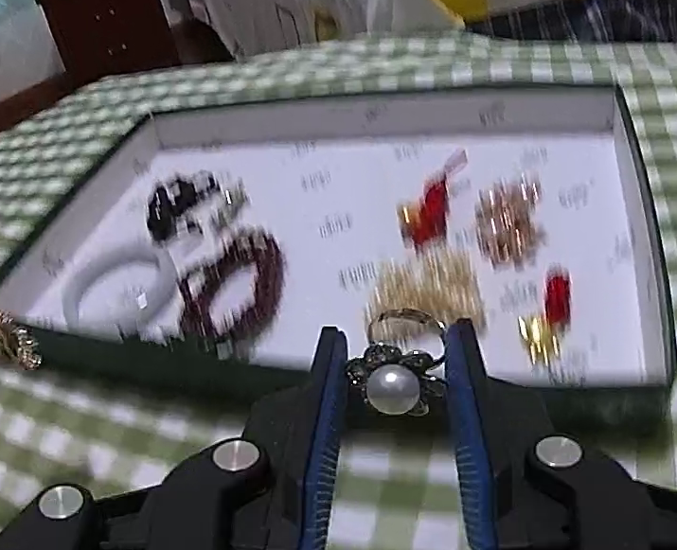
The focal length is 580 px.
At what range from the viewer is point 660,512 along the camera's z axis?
67 millimetres

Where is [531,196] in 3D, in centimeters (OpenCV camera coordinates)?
(9.8, -3.9, 28.2)

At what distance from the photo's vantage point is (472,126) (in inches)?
13.29

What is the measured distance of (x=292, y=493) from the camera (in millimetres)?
77

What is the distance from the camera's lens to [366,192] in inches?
12.69

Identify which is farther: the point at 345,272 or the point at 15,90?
the point at 15,90

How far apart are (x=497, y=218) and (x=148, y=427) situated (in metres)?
0.187

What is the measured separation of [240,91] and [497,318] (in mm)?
329

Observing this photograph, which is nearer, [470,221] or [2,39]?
[470,221]

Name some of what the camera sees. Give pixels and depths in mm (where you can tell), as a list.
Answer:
- pearl ring [396, 386]
- tray [656, 273]: 195 mm

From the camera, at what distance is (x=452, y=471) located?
19.2 cm

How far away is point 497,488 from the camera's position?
2.91 inches

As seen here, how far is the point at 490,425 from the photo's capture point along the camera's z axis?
0.286 ft

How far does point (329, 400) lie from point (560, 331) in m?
0.150

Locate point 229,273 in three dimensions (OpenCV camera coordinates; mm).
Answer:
(-55, 0, 292)

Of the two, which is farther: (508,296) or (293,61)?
(293,61)

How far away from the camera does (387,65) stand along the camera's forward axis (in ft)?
1.432

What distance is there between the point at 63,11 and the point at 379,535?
86.38 inches
